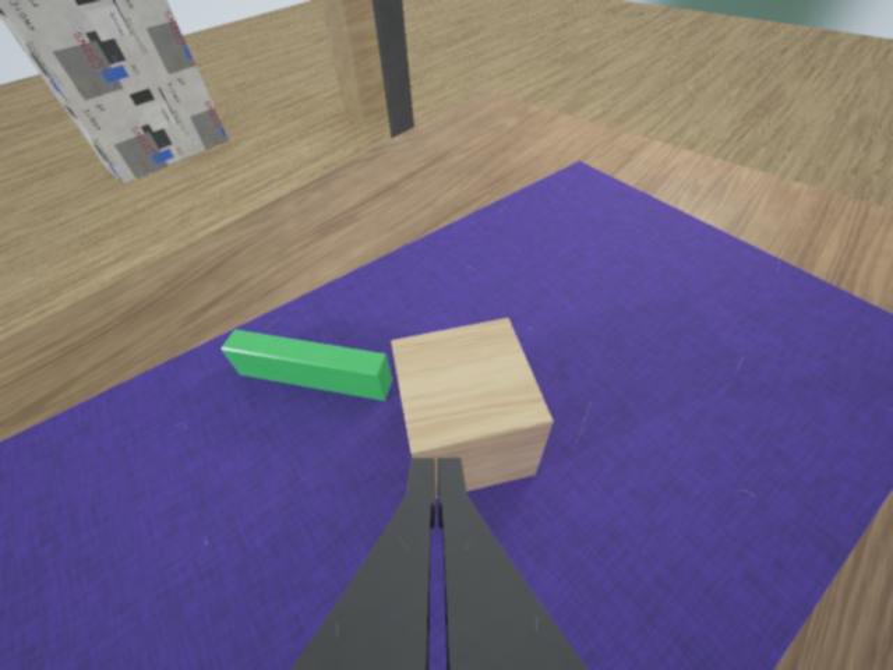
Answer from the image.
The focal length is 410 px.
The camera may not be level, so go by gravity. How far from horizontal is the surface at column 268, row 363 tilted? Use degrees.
89
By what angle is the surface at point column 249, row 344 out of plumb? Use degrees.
89
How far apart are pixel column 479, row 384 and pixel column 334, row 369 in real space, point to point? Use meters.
0.095
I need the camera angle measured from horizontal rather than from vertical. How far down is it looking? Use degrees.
50
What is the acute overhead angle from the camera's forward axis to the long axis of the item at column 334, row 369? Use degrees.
75
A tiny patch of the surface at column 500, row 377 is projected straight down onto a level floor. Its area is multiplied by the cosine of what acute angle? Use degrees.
0
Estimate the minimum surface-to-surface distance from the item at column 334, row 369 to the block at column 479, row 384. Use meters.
0.013
